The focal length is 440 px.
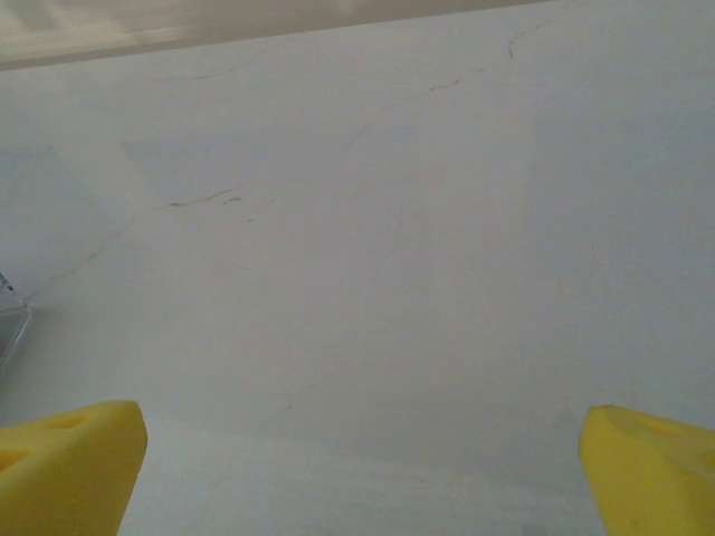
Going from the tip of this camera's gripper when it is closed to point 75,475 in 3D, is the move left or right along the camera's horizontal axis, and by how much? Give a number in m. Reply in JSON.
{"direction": "left", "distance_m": 0.049}

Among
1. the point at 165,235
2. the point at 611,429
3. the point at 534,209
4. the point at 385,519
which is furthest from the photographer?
the point at 165,235

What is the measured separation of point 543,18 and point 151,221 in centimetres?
32.1

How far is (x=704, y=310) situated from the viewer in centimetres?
16.7

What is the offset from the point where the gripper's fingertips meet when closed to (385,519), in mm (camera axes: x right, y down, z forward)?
(9, 50, 50)

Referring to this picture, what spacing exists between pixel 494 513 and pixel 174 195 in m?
0.249

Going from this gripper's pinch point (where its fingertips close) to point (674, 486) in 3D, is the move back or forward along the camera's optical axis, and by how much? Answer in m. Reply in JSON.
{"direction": "back", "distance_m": 0.027}

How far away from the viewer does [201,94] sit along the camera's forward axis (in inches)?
14.40

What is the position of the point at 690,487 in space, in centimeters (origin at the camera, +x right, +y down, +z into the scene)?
(4.9, 3.2, 6.4)

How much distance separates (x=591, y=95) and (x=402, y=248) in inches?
6.24

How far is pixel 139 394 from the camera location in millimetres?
193

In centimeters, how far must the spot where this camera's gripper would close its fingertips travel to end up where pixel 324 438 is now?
7.8

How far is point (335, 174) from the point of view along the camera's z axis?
0.263m

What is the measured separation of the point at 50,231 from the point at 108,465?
26.2cm

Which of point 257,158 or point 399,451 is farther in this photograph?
point 257,158

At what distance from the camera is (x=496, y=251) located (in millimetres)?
204

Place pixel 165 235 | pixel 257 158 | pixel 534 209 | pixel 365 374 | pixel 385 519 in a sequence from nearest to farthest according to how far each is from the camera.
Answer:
pixel 385 519
pixel 365 374
pixel 534 209
pixel 165 235
pixel 257 158

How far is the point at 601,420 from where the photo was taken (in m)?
0.086

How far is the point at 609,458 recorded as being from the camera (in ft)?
0.275

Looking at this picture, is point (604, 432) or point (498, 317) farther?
point (498, 317)

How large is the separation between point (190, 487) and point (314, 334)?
7.6 cm

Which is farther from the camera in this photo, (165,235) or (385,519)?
(165,235)

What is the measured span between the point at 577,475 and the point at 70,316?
0.246m

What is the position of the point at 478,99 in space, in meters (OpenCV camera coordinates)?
(0.080, -0.109, 0.282)

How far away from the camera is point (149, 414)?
7.31 inches

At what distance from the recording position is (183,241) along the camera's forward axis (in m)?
0.252

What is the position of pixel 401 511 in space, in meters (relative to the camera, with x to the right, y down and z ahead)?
(0.015, 0.081, 0.144)
